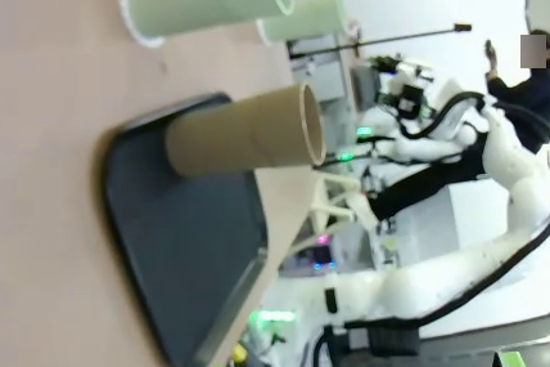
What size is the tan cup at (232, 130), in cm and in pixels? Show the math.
True size: about 16.9 cm
Opposite edges: (166, 137), (320, 123)
Size in the image = sqrt((320 - 166)^2 + (137 - 123)^2) = 155 px
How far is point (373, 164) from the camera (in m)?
2.409
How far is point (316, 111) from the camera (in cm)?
51.3
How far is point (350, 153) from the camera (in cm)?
235.4
